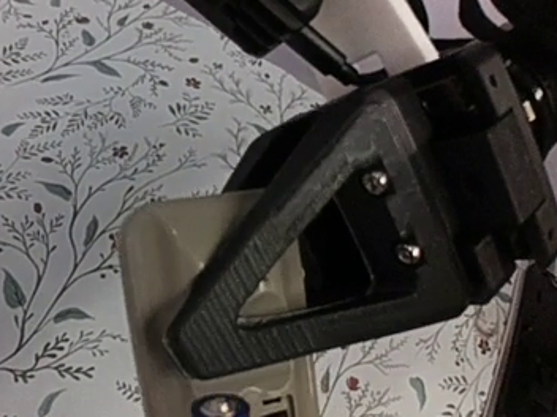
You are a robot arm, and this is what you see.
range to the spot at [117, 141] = 45.2 centimetres
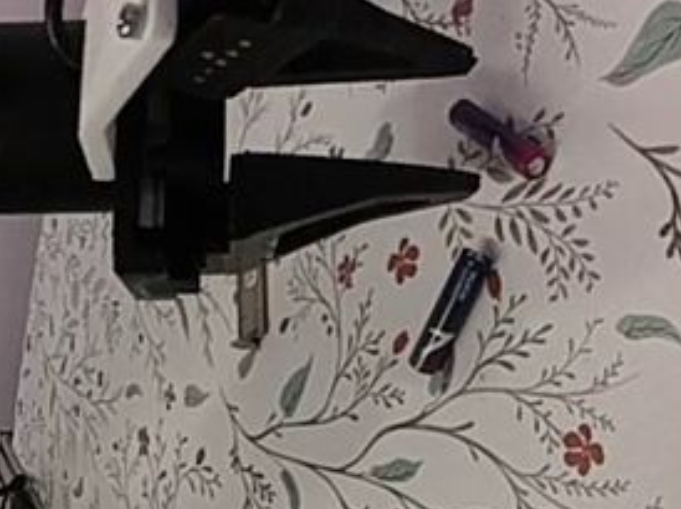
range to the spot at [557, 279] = 24.2 centimetres
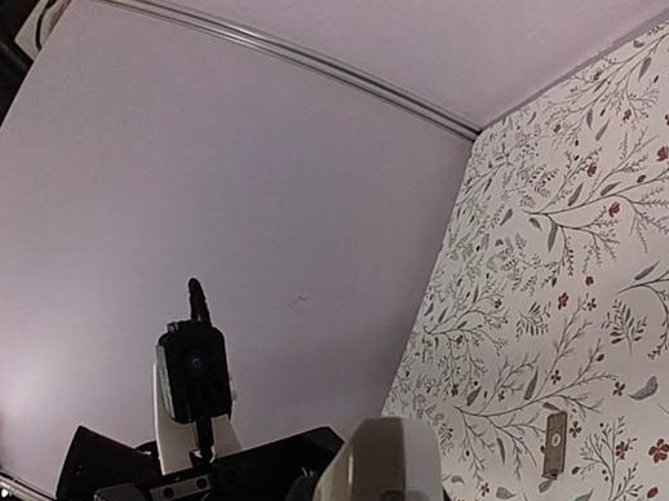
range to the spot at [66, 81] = 74.8 centimetres
